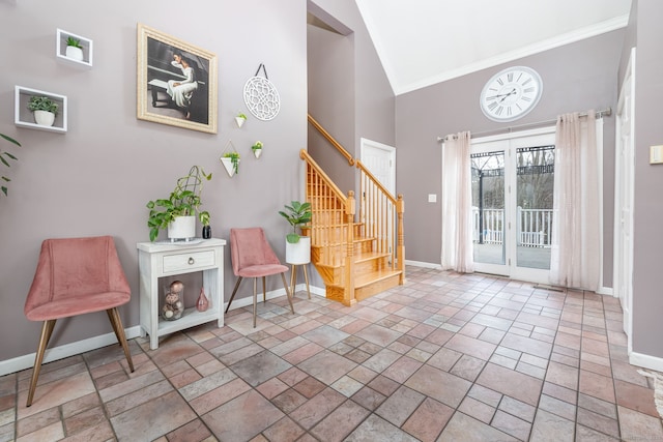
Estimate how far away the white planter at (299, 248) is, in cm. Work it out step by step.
Opposite edges: (300, 236), (300, 265)
Physical size ≈ 31.4 cm
Size in pixels = 265 − 236 = 29 px
Focal length ≈ 290 px
Distance = focal length × physical size ÷ size in pixels = 290 × 31.4 ÷ 29 = 314.0 cm
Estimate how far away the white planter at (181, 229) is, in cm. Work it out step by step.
Opposite edges: (167, 228), (195, 228)
Physical size ≈ 23.0 cm
Size in pixels = 195 − 167 = 28 px
Distance = focal length × physical size ÷ size in pixels = 290 × 23.0 ÷ 28 = 238.2 cm
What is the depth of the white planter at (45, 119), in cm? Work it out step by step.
Opposite edges: (34, 118), (55, 118)
Physical size ≈ 13.8 cm
Size in pixels = 55 − 34 = 21 px
Distance = focal length × physical size ÷ size in pixels = 290 × 13.8 ÷ 21 = 190.6 cm
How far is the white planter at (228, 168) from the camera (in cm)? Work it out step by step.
Opposite edges: (230, 157), (230, 177)
Physical size ≈ 19.7 cm
Size in pixels = 177 − 157 = 20 px
Distance = focal length × physical size ÷ size in pixels = 290 × 19.7 ÷ 20 = 285.6 cm
